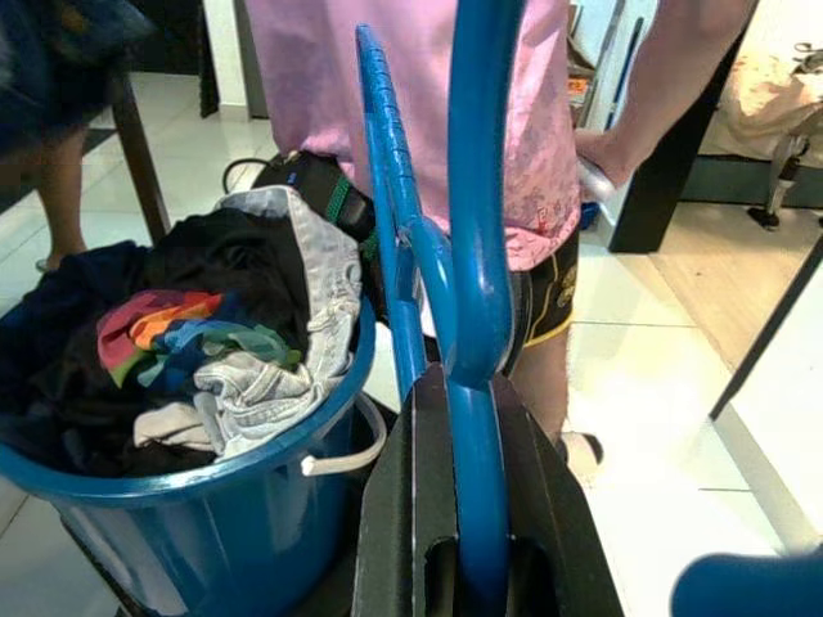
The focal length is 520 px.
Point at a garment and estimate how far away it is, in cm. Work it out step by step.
Position in the image: (118, 352)
Opposite edges: (100, 360), (186, 292)
Apparent span = √((186 − 100)² + (360 − 292)²) = 110 px
Physical span ≈ 8.5 cm
Depth = focal length × physical span / apparent span = 520 × 8.5 / 110 = 40.2 cm
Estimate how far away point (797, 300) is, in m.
1.11
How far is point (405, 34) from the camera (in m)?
0.35
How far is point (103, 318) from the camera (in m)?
0.40
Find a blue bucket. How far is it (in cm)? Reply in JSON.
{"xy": [229, 539], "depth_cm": 37.7}
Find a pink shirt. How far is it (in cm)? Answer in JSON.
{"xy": [304, 39], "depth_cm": 45.1}
